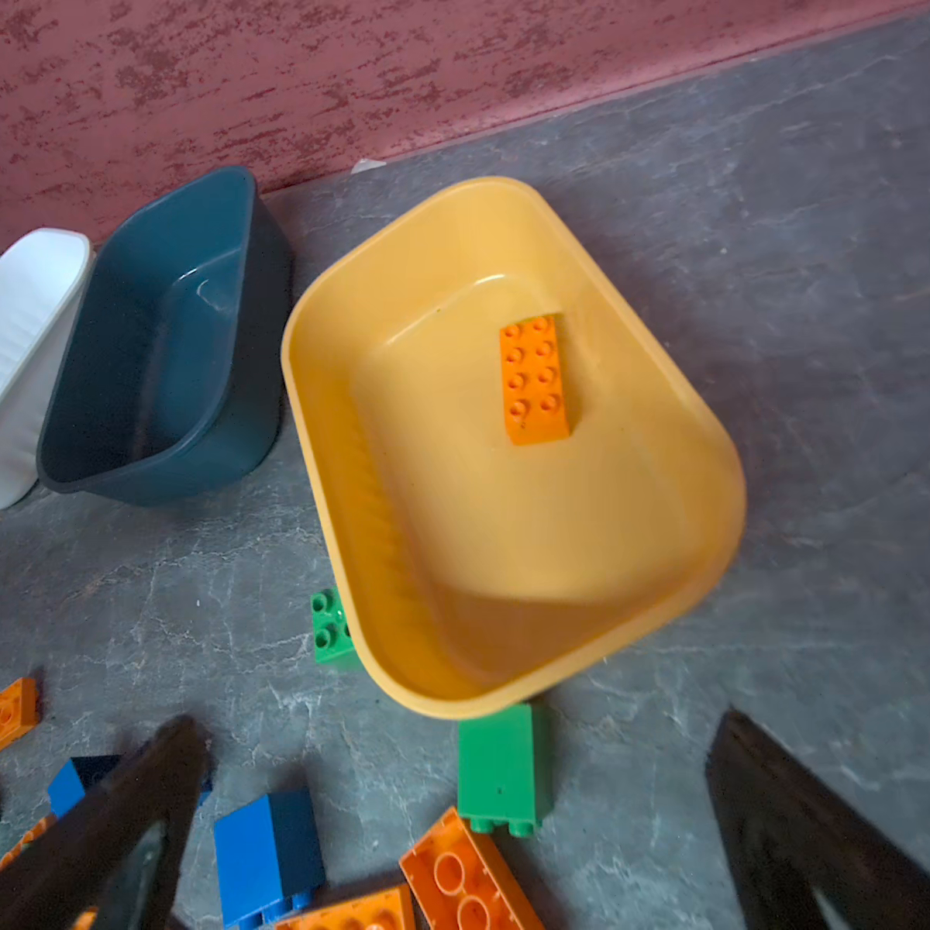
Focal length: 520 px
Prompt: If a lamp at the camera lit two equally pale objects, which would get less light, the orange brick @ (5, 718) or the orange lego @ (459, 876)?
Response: the orange brick

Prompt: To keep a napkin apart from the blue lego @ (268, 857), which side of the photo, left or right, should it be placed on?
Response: right

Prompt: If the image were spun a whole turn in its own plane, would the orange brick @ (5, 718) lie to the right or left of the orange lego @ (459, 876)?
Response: left

